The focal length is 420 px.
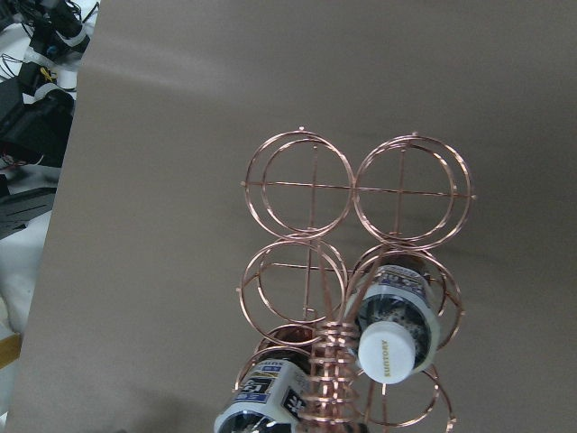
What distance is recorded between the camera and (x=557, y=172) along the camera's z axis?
19.15 inches

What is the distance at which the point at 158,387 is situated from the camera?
57.9cm

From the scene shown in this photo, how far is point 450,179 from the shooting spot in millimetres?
508

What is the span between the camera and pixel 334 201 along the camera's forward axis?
531mm

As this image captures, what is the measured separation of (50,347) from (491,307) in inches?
23.69

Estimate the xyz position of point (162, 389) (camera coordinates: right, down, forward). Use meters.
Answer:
(-0.174, 0.235, 0.579)

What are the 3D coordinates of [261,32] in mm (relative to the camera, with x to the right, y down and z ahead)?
(-35, -241, 540)

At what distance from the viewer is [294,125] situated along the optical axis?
537mm

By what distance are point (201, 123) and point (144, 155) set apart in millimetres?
91

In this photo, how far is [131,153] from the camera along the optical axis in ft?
1.887

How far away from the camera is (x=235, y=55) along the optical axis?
0.547m

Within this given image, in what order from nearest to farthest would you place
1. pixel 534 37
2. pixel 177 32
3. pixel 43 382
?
pixel 534 37 → pixel 177 32 → pixel 43 382

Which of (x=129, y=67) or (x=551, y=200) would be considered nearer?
(x=551, y=200)

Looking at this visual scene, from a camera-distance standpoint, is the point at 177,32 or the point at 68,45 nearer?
the point at 177,32

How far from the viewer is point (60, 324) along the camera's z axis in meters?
0.601

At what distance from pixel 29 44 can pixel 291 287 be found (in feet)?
1.947

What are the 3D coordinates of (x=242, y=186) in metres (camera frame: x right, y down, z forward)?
(-0.060, -0.043, 0.552)

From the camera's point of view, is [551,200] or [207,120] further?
[207,120]

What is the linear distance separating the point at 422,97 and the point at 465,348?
309mm

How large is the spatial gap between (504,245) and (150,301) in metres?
0.462

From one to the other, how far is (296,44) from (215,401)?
48.2cm

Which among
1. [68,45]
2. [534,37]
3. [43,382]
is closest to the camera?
[534,37]

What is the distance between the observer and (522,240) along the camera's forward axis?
49.5 cm
